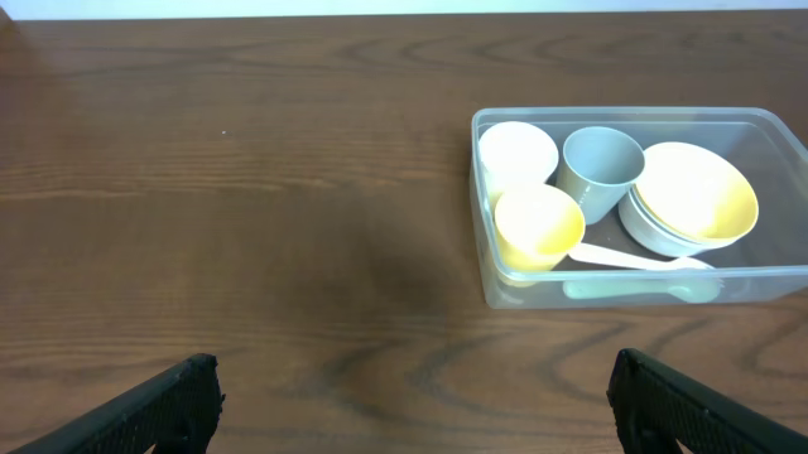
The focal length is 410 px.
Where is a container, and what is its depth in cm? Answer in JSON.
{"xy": [759, 273], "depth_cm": 34.0}
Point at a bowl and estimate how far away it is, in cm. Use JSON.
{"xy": [695, 189], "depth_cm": 42.2}
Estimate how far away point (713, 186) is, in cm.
41.5
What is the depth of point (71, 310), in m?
0.39
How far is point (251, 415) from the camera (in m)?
0.34
